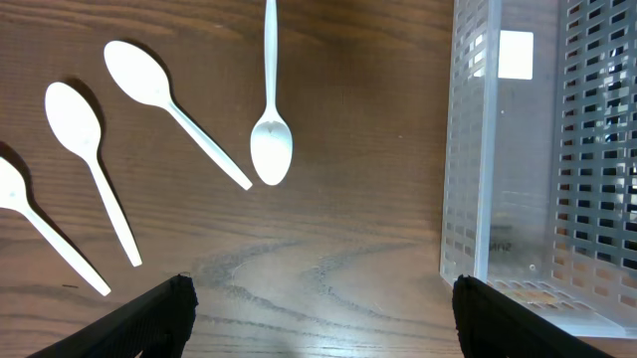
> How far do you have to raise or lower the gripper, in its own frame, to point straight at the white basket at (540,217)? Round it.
Down 9 centimetres
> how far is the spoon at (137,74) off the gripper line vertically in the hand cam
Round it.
Up 3 centimetres
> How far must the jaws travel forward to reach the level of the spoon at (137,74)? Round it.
Around 22 centimetres
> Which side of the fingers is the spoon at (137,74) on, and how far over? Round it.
Left 16 centimetres
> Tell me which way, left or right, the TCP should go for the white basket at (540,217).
Right
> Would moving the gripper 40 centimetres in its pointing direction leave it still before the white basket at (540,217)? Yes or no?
No
